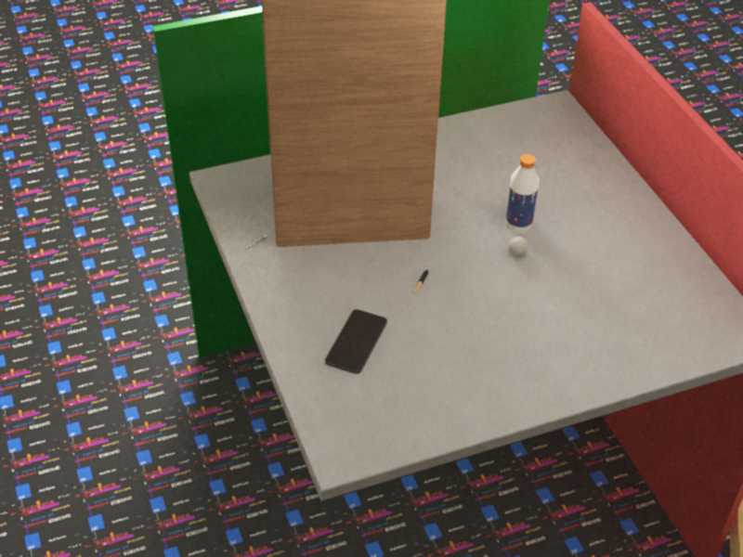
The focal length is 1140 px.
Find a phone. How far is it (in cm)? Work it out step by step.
Position in the image: (356, 342)
Edge pixels: (340, 332), (372, 349)
Apparent size = sqrt((372 - 340)^2 + (349 - 332)^2) = 36 px
Physical size: about 7.2 cm
Depth = focal length * physical size / apparent size = 1140 * 7.2 / 36 = 228.0 cm
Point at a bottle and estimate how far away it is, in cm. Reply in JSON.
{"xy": [522, 196], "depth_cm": 230.5}
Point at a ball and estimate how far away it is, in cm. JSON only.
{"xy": [518, 246], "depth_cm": 229.4}
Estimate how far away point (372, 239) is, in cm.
234.2
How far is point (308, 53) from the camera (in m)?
2.014
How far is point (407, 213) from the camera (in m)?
2.303
